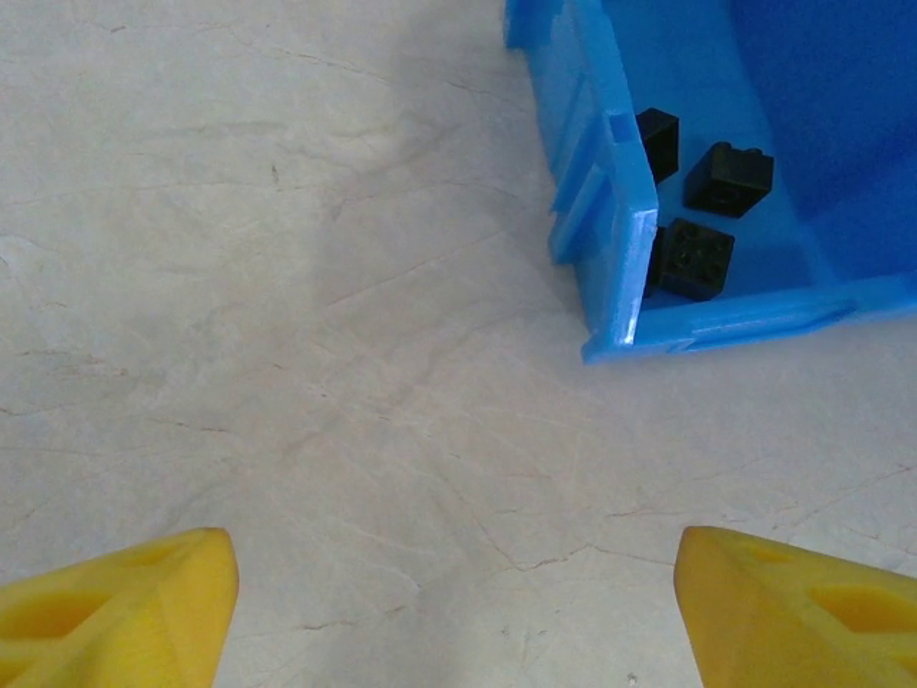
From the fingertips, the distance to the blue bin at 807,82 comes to 302 millimeters.
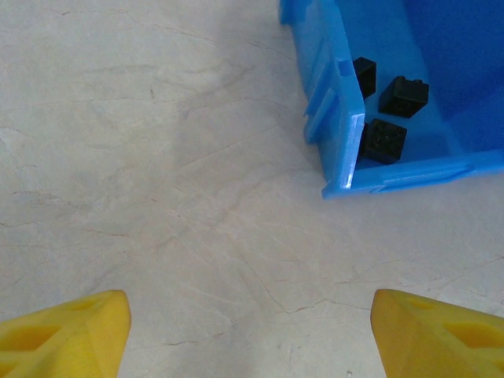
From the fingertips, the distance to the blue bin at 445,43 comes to 303 millimeters.
